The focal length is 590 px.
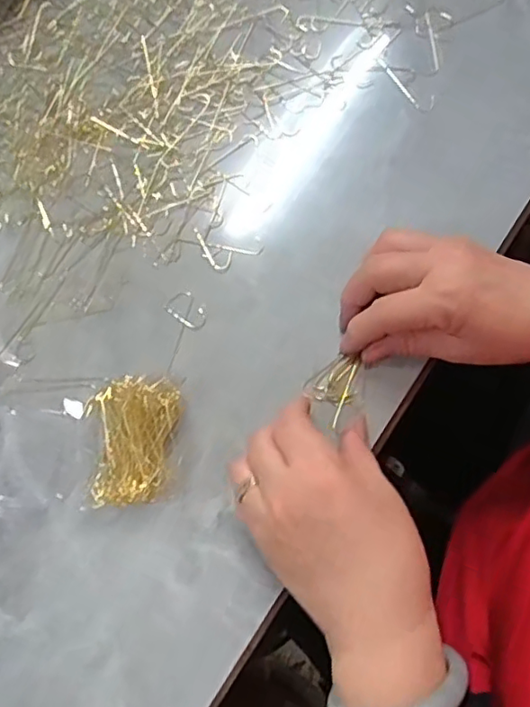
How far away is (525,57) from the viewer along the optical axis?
41.2 centimetres

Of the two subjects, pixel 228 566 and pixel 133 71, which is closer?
pixel 228 566

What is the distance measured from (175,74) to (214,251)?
0.153m

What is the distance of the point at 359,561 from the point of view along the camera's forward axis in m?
0.266

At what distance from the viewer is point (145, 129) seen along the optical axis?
43.4 centimetres

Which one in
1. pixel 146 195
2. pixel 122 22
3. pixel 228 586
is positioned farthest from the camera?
pixel 122 22

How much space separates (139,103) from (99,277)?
0.458 feet

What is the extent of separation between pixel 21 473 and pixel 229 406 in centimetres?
13.0

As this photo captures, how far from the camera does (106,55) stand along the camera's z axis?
459 millimetres

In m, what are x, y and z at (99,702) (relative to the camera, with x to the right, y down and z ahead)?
(-0.088, 0.190, 0.333)

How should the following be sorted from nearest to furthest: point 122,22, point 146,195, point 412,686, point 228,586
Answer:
point 412,686, point 228,586, point 146,195, point 122,22

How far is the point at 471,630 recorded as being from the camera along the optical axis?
39.1 cm

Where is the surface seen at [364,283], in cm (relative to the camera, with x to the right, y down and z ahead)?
(5.9, -4.1, 33.4)

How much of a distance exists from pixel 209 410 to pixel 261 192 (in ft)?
0.509

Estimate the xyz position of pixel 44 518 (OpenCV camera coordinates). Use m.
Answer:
(-0.126, 0.096, 0.359)

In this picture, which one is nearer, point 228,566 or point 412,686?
point 412,686

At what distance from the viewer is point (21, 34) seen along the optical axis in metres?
0.479

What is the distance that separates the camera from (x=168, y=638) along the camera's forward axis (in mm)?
338

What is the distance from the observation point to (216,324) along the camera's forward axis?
38.4 centimetres

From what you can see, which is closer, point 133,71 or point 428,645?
point 428,645

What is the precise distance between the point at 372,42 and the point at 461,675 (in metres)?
0.419

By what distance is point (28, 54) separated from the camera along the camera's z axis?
0.470 m

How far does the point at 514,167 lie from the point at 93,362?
1.030 ft
